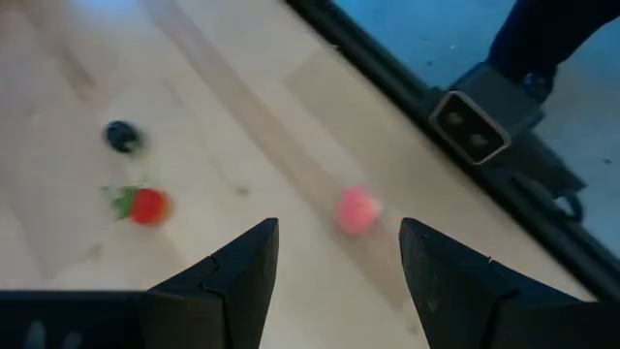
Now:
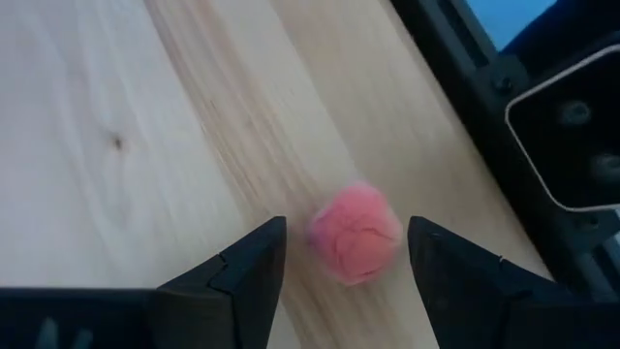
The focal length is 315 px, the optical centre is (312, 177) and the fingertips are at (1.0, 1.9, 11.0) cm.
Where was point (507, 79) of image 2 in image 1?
[433, 101]
